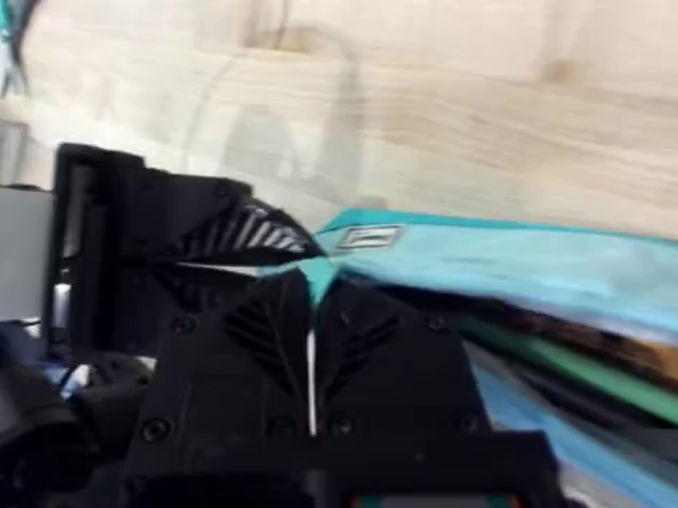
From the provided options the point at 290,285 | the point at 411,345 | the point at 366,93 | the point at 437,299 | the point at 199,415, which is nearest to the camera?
the point at 199,415

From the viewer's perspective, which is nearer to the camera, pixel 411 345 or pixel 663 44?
pixel 411 345

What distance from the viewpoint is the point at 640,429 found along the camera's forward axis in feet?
0.73

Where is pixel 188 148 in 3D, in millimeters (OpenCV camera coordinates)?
(-128, -90, 431)

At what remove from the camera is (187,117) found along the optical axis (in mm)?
433

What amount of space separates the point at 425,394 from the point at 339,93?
258 mm

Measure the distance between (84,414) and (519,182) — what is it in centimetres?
34.5

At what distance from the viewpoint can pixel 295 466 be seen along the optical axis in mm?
98

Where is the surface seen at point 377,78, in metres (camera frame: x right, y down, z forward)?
(0.024, -0.110, 0.322)

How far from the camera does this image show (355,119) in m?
0.33

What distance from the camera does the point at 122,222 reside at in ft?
0.75

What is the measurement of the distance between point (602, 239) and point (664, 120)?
0.196ft

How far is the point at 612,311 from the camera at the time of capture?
221 millimetres

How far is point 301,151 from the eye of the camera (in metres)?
0.36

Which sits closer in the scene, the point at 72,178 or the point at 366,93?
the point at 72,178

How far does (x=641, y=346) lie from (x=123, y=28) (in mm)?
507

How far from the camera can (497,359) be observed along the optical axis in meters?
0.25

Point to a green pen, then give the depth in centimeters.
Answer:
[584,376], 22.7 centimeters
